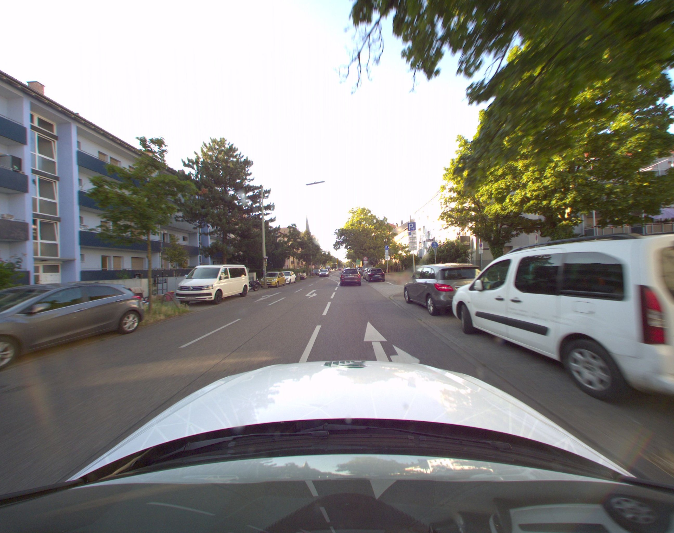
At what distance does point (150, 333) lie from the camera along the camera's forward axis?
701 centimetres

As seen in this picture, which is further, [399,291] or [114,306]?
[399,291]

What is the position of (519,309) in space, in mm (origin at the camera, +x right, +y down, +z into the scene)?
(2736, 676, 3880)

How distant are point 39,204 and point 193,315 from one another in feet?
52.0

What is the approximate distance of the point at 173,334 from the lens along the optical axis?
671 centimetres

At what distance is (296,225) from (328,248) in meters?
43.6

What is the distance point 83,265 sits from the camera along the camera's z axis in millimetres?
18634

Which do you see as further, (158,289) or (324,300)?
(158,289)

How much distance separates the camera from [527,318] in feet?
12.3

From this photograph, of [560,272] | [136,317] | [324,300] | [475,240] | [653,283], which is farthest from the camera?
[475,240]

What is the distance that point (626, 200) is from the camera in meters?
11.8

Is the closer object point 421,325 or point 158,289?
point 421,325

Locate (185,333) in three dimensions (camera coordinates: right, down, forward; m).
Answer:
(-4.19, 1.81, 6.76)

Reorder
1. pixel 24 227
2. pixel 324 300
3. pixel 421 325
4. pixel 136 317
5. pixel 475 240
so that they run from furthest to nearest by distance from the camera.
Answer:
pixel 475 240, pixel 24 227, pixel 324 300, pixel 136 317, pixel 421 325

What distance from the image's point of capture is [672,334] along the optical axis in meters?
2.37

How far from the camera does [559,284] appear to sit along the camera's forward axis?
10.7ft

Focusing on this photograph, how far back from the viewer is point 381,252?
3586cm

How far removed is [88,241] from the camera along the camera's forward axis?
1795 cm

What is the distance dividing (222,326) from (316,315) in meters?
2.79

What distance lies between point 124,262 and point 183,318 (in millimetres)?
18189

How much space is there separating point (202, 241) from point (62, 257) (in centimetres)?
1678

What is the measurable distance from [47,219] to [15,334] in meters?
21.1

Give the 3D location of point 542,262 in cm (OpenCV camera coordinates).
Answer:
(283, -3, 357)
